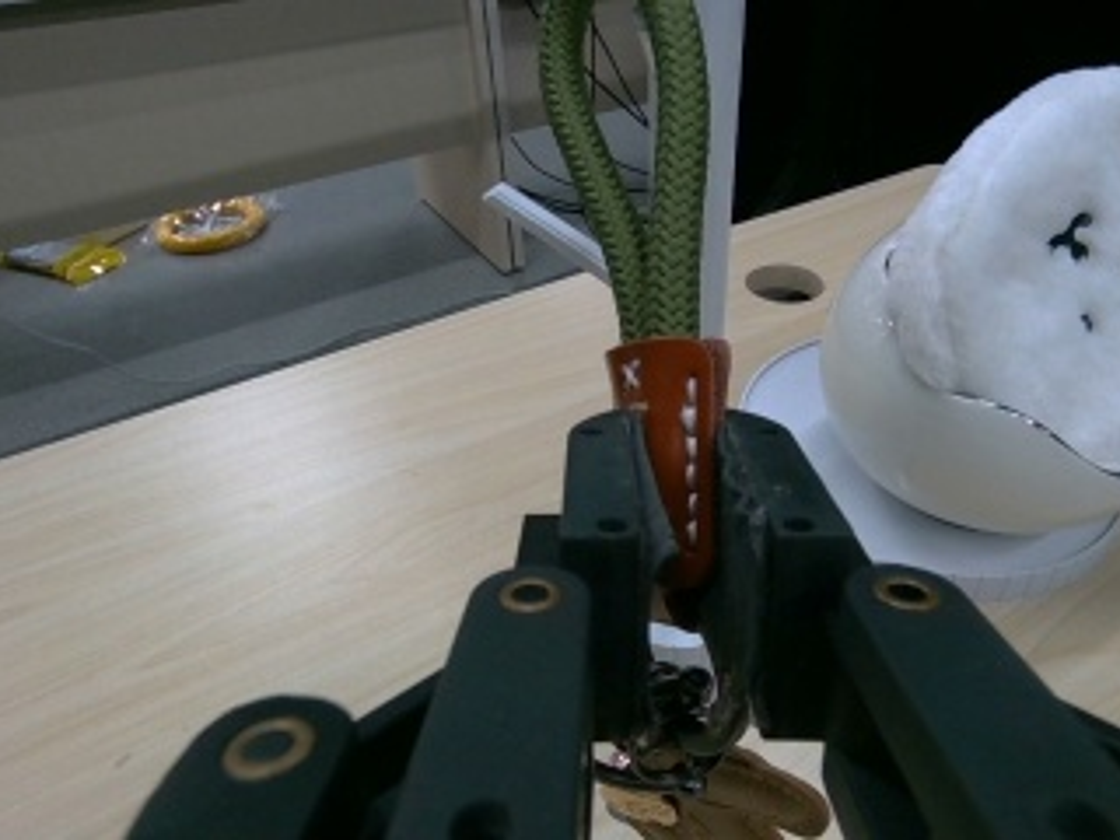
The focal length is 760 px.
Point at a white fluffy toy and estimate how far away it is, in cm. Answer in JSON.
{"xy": [1104, 288], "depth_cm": 25.9}
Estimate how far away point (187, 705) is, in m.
0.265
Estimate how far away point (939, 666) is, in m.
0.061
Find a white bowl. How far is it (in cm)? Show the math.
Pixel: (957, 453)
Endpoints: (826, 325), (1118, 510)
Apparent size = sqrt((1118 - 826)^2 + (510 - 325)^2) = 346 px
Physical size ≈ 11.9 cm
Distance from the camera = focal length * physical size / apparent size = 760 * 11.9 / 346 = 26.1 cm
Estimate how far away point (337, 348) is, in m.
1.630
